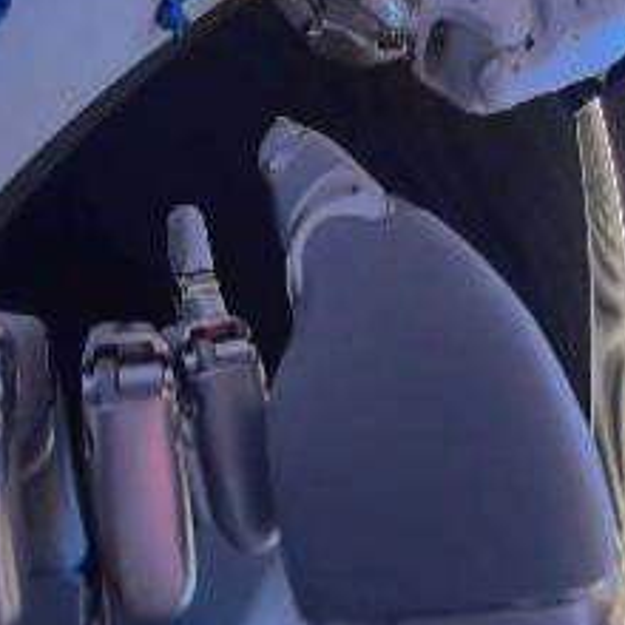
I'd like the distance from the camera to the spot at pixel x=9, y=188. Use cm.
20.2 centimeters.
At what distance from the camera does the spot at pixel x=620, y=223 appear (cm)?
169.6 centimeters.
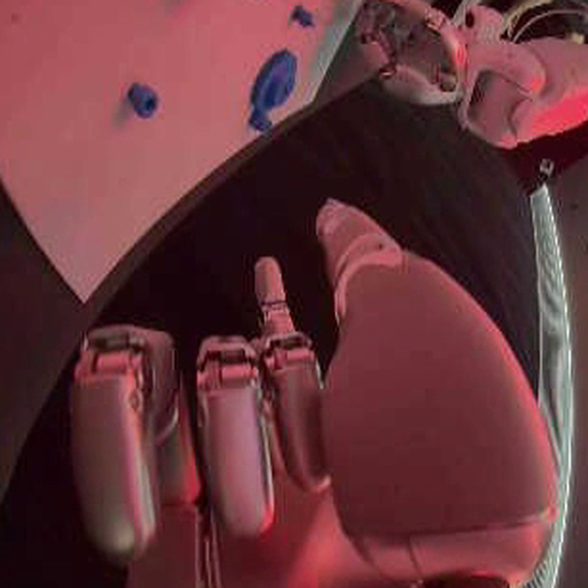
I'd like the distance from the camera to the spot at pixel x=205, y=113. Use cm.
20.4 centimeters.
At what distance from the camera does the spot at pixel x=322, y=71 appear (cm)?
33.9 centimeters.
